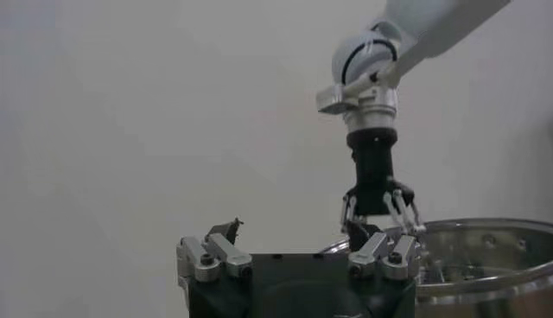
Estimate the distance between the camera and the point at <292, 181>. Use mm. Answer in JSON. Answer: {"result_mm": 697}
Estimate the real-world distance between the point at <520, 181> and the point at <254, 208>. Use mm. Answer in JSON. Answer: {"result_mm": 835}
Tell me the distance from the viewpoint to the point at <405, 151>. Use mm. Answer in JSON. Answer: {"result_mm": 798}
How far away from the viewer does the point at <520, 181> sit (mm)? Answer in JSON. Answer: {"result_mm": 875}
